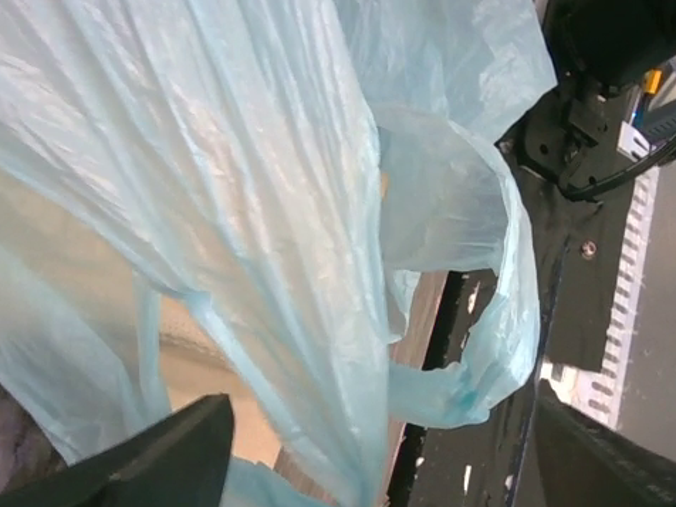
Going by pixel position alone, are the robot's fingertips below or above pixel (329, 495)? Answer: above
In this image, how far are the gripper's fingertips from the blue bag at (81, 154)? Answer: about 8.6 centimetres
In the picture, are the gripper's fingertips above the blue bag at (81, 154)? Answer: no
